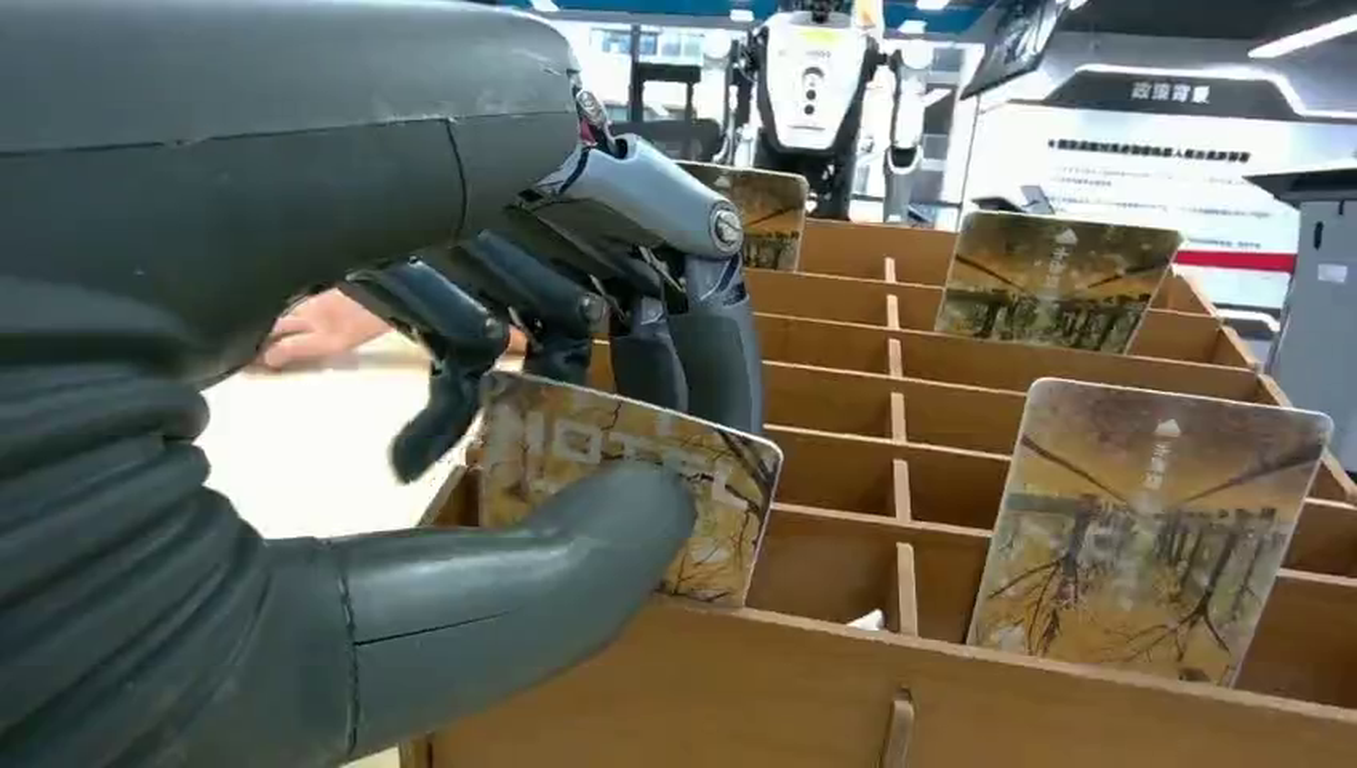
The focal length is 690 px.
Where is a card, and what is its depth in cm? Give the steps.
Location: (1160, 479)
Edge pixels: (1002, 505), (1284, 552)
Size in the image = sqrt((1284 - 1002)**2 + (552 - 505)**2) = 286 px
Real size ~ 5.2 cm
Distance from the camera = focal length * real size / size in the image = 690 * 5.2 / 286 = 12.5 cm
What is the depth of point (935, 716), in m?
0.117
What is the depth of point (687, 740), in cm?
12.6
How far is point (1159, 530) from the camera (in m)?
0.126
